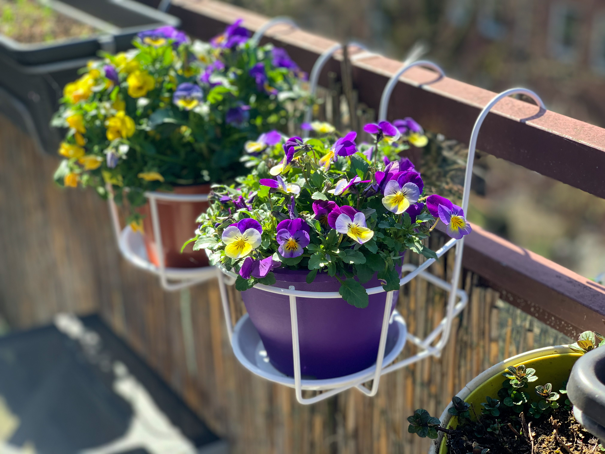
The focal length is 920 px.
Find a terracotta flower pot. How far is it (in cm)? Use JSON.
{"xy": [176, 229], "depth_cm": 88.1}
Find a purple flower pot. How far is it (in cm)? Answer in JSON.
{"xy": [317, 326], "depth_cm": 71.1}
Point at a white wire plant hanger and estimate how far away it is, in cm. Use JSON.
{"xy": [385, 359], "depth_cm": 75.2}
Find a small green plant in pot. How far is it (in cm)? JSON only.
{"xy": [325, 239], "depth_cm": 66.7}
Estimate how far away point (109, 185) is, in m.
0.886
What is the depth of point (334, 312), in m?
0.706
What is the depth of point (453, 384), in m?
0.890
